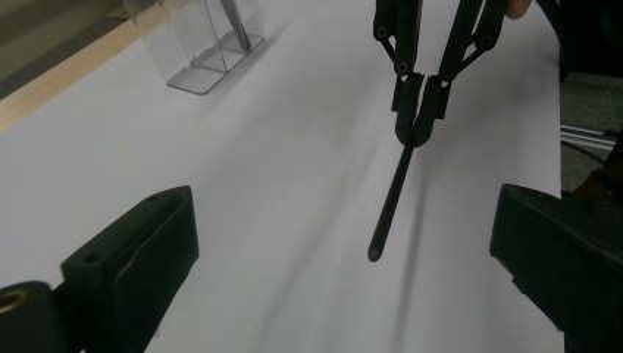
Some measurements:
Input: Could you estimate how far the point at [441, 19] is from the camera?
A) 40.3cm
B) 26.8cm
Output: A
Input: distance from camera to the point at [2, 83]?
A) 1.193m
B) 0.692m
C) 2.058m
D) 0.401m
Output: A
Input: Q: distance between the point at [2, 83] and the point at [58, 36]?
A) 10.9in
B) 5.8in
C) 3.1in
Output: A
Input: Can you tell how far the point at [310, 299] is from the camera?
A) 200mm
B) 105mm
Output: A
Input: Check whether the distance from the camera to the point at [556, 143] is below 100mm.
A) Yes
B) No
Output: B
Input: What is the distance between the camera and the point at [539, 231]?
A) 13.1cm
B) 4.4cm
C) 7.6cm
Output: C
